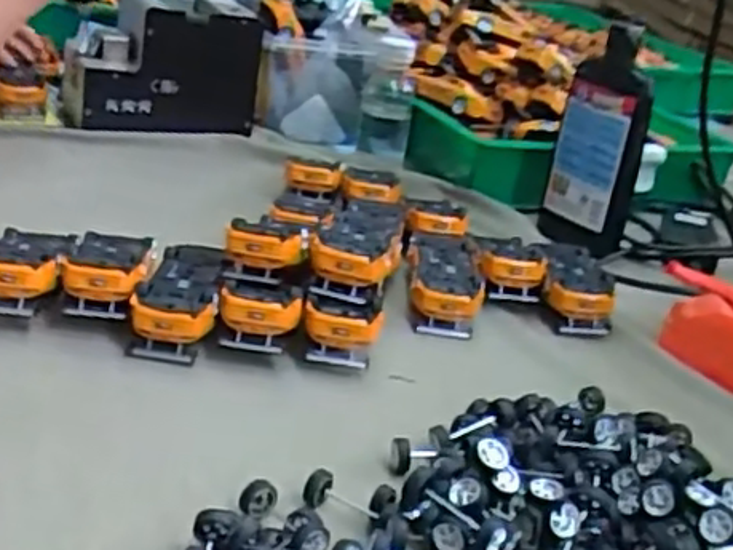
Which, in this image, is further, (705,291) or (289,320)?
(705,291)

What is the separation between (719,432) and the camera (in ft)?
2.098

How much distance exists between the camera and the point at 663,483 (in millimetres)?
503

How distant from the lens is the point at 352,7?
109.4 cm

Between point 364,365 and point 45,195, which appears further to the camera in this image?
point 45,195

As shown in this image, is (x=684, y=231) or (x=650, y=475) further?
(x=684, y=231)

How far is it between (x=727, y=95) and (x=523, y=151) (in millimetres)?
648

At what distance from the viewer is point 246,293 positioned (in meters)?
0.652

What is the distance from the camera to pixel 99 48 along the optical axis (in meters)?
0.966

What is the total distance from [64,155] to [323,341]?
422 millimetres

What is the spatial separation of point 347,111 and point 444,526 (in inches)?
27.09

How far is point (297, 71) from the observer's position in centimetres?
104.8

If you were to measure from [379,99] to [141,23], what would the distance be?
0.830 ft

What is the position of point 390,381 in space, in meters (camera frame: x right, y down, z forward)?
(0.016, 0.071, 0.644)

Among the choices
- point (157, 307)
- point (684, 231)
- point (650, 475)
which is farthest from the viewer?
point (684, 231)

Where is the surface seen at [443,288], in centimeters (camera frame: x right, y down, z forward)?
(5.7, 1.0, 71.8)

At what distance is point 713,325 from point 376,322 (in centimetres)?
24.6

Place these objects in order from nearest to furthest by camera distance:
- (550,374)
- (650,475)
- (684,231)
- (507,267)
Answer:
(650,475), (550,374), (507,267), (684,231)

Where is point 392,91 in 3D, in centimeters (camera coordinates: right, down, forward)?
(2.7, -19.1, 100.8)

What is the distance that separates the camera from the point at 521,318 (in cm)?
74.4

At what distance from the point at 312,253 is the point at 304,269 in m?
0.013

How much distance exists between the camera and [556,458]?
0.556m

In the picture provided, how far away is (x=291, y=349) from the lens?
651 mm
